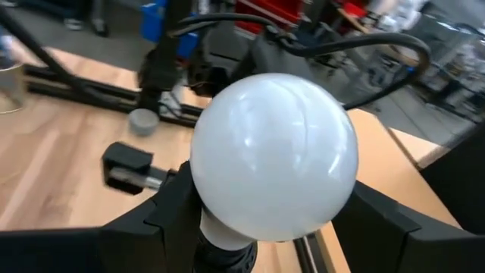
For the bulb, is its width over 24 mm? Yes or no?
Yes.
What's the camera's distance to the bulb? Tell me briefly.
74 mm from the camera.
